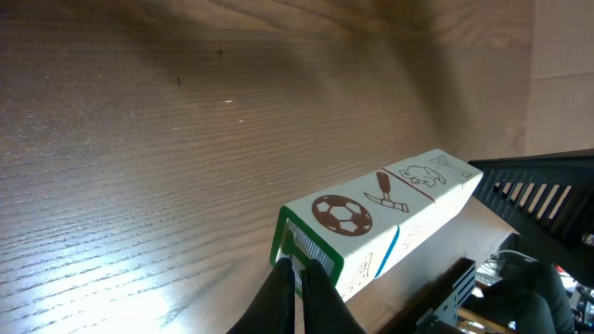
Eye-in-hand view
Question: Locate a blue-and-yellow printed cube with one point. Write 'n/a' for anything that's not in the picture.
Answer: n/a

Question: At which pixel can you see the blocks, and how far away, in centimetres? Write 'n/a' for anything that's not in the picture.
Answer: x=372, y=223, 10.5 centimeters

